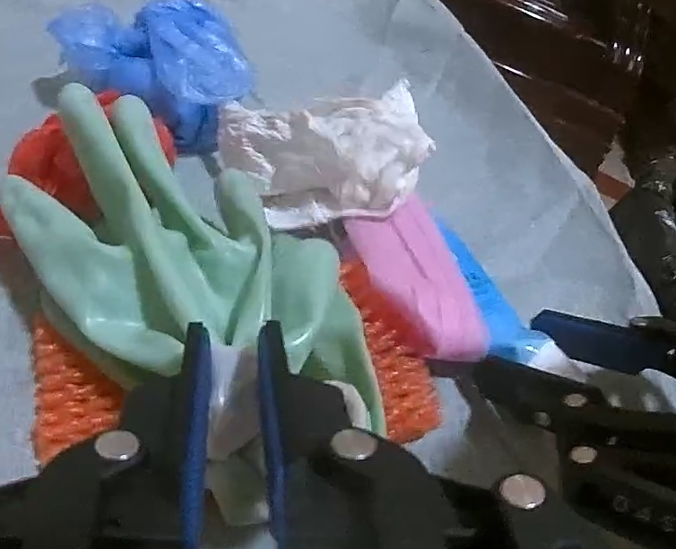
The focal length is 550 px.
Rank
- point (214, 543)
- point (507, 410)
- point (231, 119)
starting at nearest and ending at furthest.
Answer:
point (214, 543)
point (507, 410)
point (231, 119)

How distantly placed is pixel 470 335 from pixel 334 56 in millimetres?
238

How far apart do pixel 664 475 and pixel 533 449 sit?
7.2cm

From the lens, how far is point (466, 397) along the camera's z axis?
0.683ft

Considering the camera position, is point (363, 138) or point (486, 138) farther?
point (486, 138)

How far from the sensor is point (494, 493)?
7.6cm

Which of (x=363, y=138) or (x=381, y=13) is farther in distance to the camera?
(x=381, y=13)

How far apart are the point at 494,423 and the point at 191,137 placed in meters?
0.185

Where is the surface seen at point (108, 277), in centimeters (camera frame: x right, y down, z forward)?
(-6.8, 0.2, 15.5)

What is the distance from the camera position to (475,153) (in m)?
0.319

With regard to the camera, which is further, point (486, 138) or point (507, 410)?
point (486, 138)

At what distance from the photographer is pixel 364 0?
41.5 cm

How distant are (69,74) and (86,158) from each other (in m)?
0.152

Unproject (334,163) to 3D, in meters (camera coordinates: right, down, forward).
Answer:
(-0.001, -0.045, 0.222)

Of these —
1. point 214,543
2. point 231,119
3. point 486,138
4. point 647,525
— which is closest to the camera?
point 647,525

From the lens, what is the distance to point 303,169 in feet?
0.742

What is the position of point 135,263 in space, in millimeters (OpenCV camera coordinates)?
(-60, -3, 157)

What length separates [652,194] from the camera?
305 mm

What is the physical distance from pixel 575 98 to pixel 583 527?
1351 millimetres

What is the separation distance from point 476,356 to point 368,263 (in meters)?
0.055

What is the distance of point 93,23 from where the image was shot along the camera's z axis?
0.235 m

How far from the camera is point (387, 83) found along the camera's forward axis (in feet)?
1.139

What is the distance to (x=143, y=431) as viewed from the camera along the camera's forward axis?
0.086m
